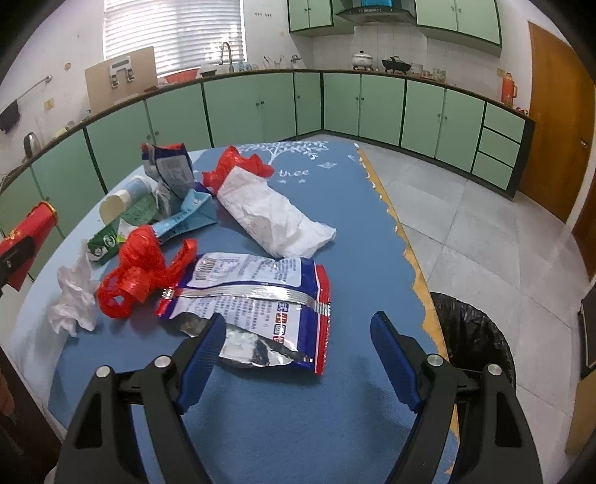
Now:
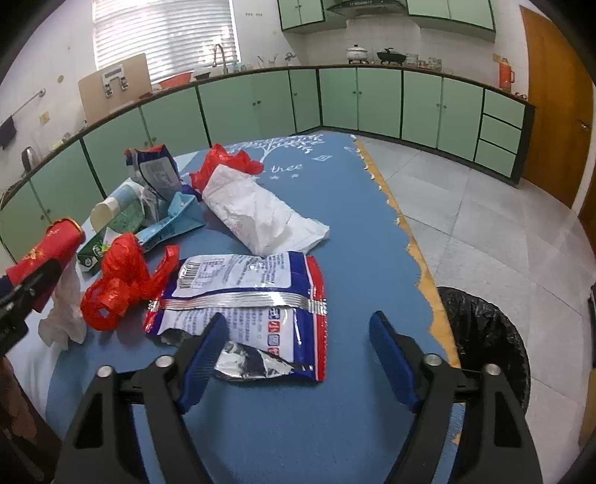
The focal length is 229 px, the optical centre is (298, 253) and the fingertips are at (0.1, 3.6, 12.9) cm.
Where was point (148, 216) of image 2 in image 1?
[161, 210]
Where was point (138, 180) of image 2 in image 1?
[152, 174]
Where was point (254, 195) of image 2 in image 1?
[270, 198]
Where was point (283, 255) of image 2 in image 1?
[295, 260]
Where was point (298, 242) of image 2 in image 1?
[308, 242]
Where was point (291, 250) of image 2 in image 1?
[302, 254]
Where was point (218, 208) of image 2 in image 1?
[233, 208]
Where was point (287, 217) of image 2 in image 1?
[298, 220]
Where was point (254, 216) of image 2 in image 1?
[270, 217]
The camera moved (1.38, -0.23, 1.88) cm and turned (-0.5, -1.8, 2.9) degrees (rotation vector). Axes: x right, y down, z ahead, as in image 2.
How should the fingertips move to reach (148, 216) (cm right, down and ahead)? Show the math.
In image 1: (161, 210)
Lens distortion: too large to triangulate
Estimated depth ≈ 21.5 cm
Right of the camera ≈ -16.9 cm
Down from the camera ≈ -4.3 cm
From the fingertips = (right, down, depth) - fingertips = (-16.9, -4.3, 21.5) - (0.1, 3.6, 12.9) = (-17.0, -7.9, 8.6) cm
Would closing now pinch that exact spot? no
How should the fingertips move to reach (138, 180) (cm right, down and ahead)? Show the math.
In image 1: (152, 174)
Lens distortion: too large to triangulate
Estimated depth ≈ 21.0 cm
Right of the camera ≈ -18.9 cm
Down from the camera ≈ -8.7 cm
From the fingertips = (right, down, depth) - fingertips = (-18.9, -8.7, 21.0) - (0.1, 3.6, 12.9) = (-19.0, -12.3, 8.1) cm
Would closing now pinch that exact spot? no
